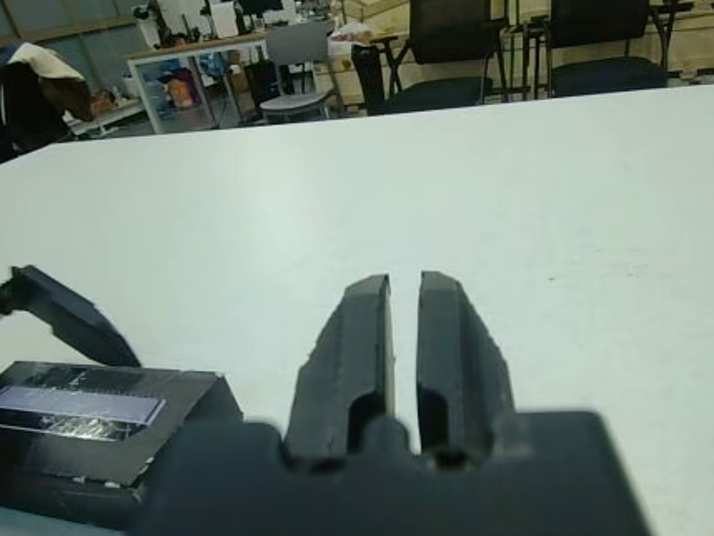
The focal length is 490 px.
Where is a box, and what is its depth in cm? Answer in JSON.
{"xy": [57, 440], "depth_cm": 17.5}
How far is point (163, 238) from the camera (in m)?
0.388
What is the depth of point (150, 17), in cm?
339.1
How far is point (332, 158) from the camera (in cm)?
50.2
